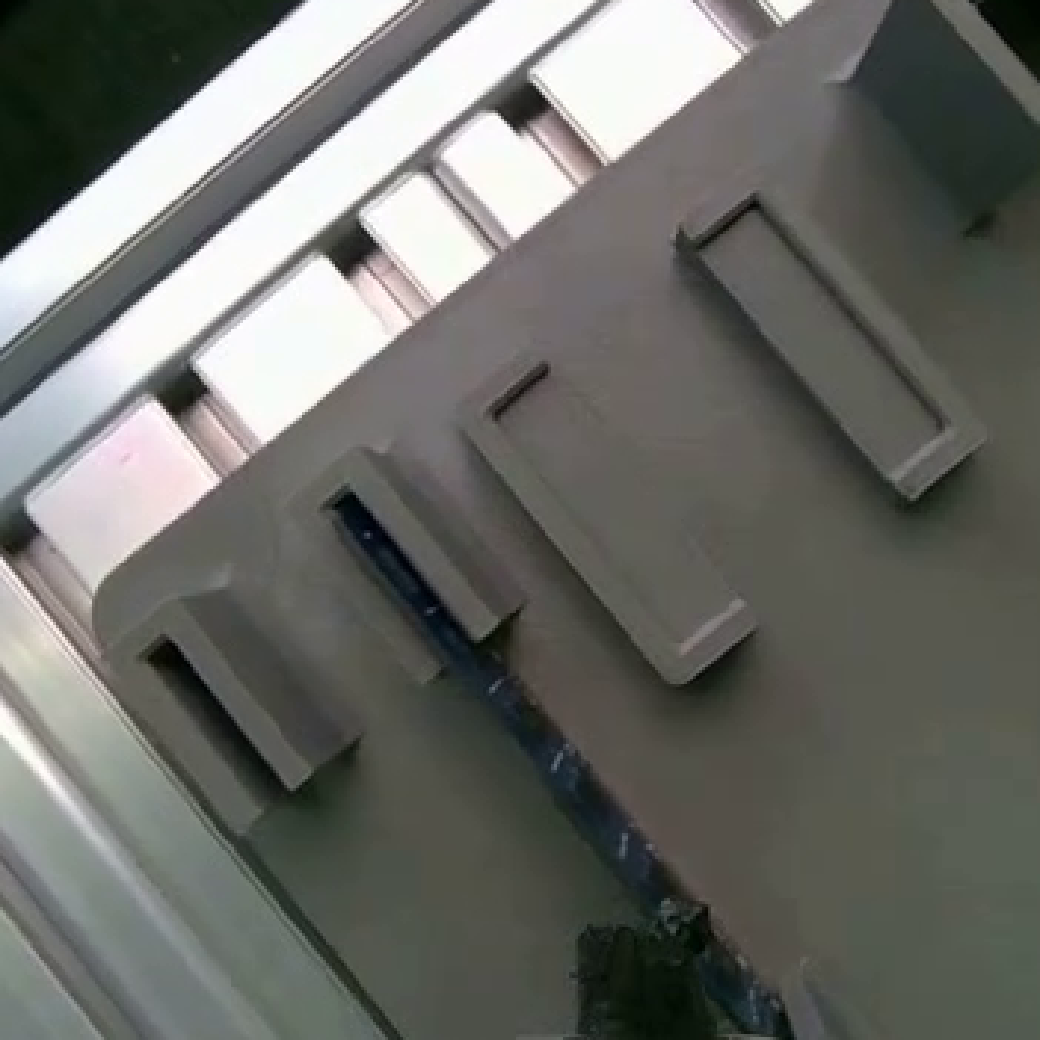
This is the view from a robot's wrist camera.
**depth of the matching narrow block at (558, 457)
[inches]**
7.5 in

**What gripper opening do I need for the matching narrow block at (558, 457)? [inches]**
0.8 in

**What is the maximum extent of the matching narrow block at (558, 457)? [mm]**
57 mm

